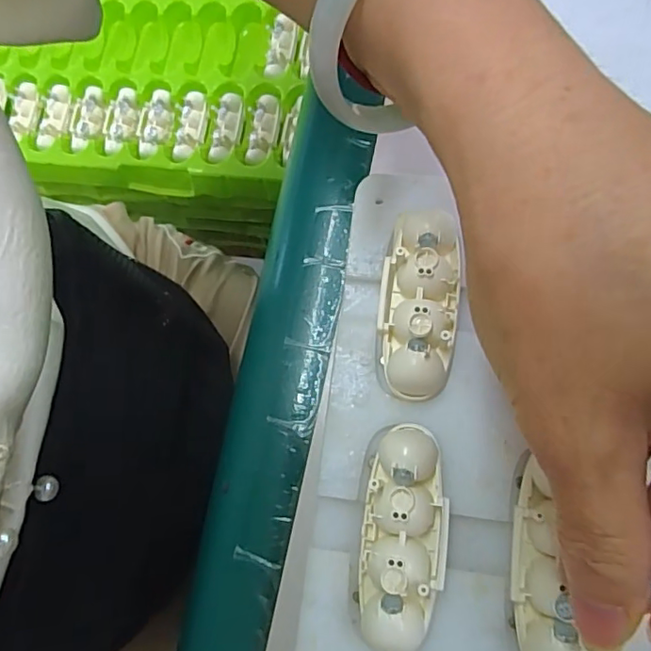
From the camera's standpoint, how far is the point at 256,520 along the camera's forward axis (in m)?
0.198

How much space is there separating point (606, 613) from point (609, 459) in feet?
0.141

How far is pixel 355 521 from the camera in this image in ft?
0.573

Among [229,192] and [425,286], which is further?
[229,192]

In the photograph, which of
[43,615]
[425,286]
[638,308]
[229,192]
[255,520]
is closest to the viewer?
[638,308]

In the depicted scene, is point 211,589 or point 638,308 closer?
point 638,308

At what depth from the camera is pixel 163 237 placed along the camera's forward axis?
0.426m

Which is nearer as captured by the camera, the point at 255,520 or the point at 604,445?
the point at 604,445

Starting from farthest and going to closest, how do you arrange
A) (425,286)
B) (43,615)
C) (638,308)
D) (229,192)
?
(229,192) → (43,615) → (425,286) → (638,308)

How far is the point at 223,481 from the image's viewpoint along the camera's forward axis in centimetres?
20.7

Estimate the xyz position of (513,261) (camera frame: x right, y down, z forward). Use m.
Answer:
(0.034, -0.012, 0.099)

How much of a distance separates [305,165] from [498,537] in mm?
157

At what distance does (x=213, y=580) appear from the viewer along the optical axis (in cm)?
19.5

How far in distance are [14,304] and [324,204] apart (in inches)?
4.60

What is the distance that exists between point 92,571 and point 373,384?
0.226m

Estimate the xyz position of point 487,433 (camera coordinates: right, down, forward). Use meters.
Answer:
(0.051, 0.034, 0.175)

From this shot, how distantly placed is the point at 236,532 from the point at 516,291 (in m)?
0.141

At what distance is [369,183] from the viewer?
0.202 metres

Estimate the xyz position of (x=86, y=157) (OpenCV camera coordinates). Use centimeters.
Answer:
(-19.2, -13.5, 45.4)

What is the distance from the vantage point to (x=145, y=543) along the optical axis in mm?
323

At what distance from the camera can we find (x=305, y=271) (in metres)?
0.221

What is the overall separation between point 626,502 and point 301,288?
5.50 inches

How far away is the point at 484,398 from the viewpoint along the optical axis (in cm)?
17.8
